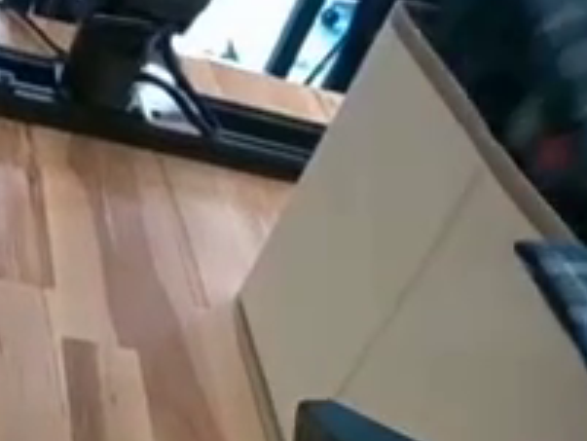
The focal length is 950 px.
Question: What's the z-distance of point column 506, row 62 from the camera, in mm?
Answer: Maybe 447 millimetres.

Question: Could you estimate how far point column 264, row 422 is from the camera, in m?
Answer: Around 0.537 metres.

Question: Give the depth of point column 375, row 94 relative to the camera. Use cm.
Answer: Maybe 51.8 centimetres.

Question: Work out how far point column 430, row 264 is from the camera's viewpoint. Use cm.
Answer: Maybe 44.1 centimetres.

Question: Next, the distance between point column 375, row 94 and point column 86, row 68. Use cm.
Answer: Just about 25.7 centimetres.

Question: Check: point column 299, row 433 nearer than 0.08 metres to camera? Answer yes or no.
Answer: No.

